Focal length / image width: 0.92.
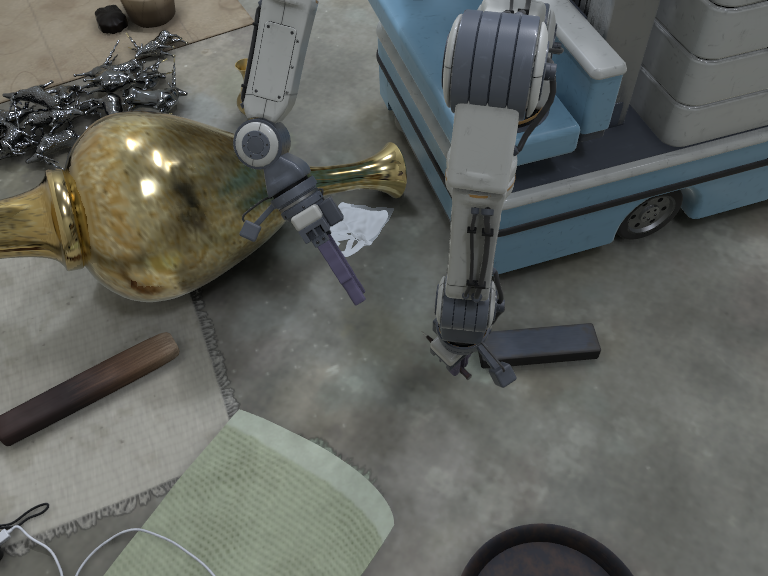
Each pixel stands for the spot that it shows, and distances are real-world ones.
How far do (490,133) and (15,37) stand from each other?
5.184 feet

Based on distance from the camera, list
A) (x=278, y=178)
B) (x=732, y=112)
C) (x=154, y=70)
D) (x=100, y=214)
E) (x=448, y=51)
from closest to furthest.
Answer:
(x=448, y=51)
(x=278, y=178)
(x=100, y=214)
(x=732, y=112)
(x=154, y=70)

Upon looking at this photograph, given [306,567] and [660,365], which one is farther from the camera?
[660,365]

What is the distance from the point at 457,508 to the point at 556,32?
2.281ft

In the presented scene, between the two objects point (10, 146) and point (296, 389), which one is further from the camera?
point (10, 146)

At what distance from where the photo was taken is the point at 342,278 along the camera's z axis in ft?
3.190

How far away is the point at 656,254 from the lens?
127.9 centimetres

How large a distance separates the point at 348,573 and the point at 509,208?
0.569 m

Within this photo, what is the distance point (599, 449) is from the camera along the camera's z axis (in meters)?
1.053

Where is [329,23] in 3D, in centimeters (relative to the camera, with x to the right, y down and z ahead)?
(-13.6, -65.9, 176.7)

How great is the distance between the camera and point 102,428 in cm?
109.6

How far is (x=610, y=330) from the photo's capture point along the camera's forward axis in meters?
1.182

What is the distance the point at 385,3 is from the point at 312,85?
0.435 meters

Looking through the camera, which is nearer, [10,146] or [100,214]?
[100,214]

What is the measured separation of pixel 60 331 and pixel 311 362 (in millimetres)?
439

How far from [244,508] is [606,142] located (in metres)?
0.790

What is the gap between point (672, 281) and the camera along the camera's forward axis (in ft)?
4.071

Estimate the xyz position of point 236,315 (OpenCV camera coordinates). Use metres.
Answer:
(-0.255, 0.047, 1.224)

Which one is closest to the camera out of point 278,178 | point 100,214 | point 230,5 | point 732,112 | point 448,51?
point 448,51

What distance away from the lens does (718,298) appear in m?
1.215

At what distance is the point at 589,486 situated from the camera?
101.9cm

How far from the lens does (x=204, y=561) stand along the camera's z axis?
3.150ft

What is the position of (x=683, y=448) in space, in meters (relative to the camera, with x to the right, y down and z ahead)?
(0.444, 0.238, 1.050)
